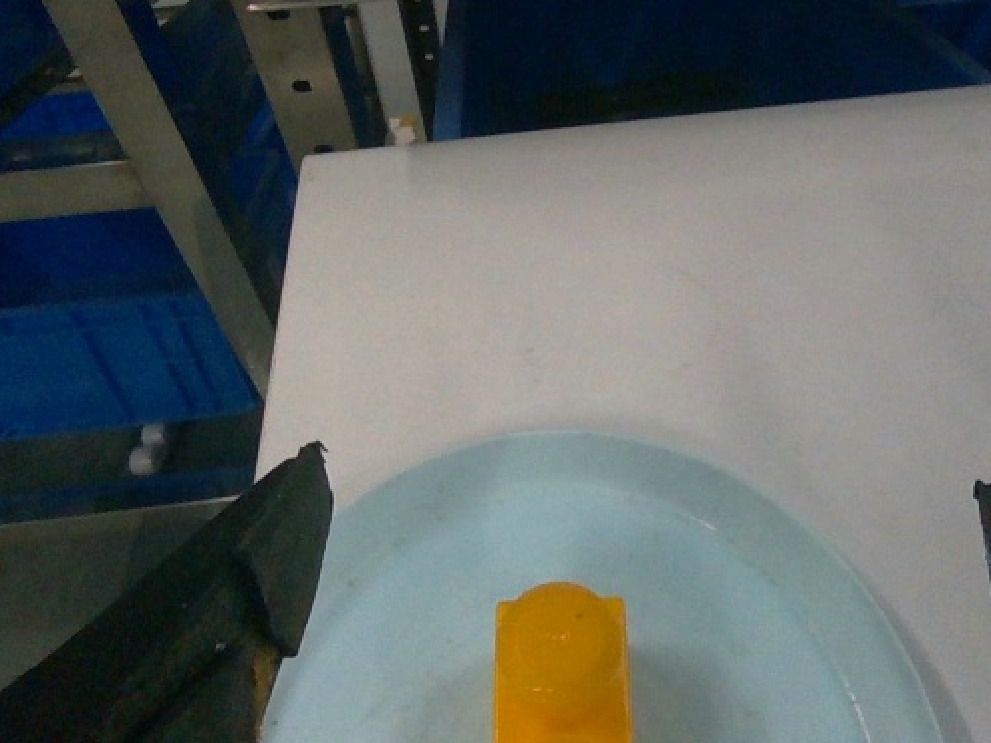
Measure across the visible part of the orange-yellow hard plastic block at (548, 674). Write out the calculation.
Actual span ≈ 3.0 cm
Edge pixels: (495, 674), (628, 674)
Apparent span = 628 − 495 = 133 px
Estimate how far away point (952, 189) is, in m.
0.35
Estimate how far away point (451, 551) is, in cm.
23.9
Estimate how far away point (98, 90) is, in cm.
45.0
